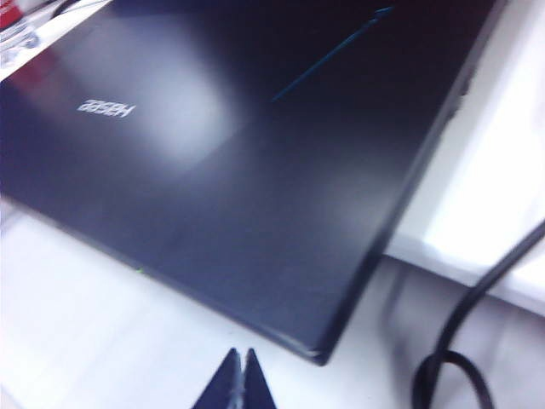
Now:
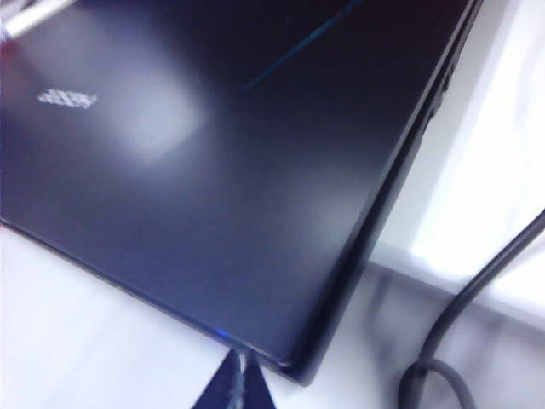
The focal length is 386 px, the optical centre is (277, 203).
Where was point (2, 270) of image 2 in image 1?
[31, 249]
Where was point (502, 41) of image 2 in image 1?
[534, 36]
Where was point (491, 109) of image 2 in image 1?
[524, 99]
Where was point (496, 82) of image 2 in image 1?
[528, 74]
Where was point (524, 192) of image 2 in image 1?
out of view
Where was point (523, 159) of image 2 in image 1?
out of view
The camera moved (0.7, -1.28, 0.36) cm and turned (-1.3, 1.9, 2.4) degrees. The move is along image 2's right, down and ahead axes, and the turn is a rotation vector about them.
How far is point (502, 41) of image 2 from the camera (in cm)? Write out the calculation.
In image 1: (534, 36)
Lens distortion: small
Without the rotation = (534, 36) rotated by (1.3, -1.9, -2.4) degrees = (511, 19)
Disparity in y = 19 − 41 = -22 px
Pixels from centre = 19 − 203 = -184 px
Depth = (focal length × move down − pixels from centre × move ahead) / disparity = (386 × (-1.28) − (-184) × 0.36) / (-22) = (-494.08 − (-66.24)) / (-22) = -427.84 / (-22) = 19.4 cm
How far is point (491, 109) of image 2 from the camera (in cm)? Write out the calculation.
In image 1: (524, 99)
Lens distortion: small
Without the rotation = (524, 99) rotated by (1.3, -1.9, -2.4) degrees = (503, 82)
Disparity in y = 82 − 109 = -27 px
Pixels from centre = 82 − 203 = -121 px
Depth = (focal length × move down − pixels from centre × move ahead) / disparity = (386 × (-1.28) − (-121) × 0.36) / (-27) = (-494.08 − (-43.56)) / (-27) = -450.52 / (-27) = 16.7 cm
